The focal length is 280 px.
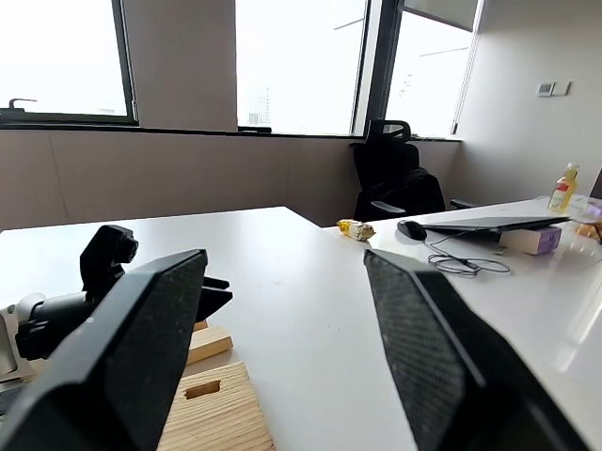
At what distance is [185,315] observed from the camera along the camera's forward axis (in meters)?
0.089

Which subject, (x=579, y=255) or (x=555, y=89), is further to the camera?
(x=555, y=89)

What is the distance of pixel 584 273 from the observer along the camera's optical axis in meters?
0.683

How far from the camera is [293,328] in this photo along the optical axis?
438 mm

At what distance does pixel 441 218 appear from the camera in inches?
39.76

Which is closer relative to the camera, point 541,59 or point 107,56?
point 107,56

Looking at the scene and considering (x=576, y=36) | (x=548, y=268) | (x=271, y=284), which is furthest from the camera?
(x=576, y=36)

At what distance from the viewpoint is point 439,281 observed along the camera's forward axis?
0.073m

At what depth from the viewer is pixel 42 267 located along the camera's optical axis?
546 millimetres

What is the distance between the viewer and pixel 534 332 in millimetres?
467

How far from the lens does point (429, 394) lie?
65 mm

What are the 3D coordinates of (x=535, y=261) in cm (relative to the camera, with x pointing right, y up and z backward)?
(62.2, -5.1, -72.8)

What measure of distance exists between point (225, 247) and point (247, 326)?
0.294 metres

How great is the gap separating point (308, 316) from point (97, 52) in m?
1.473

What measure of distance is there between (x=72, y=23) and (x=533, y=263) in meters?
1.833

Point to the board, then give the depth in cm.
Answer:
[214, 416], 27.7 cm

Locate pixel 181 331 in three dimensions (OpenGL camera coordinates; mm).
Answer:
(-33, -27, -85)

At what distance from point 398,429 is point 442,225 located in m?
0.704
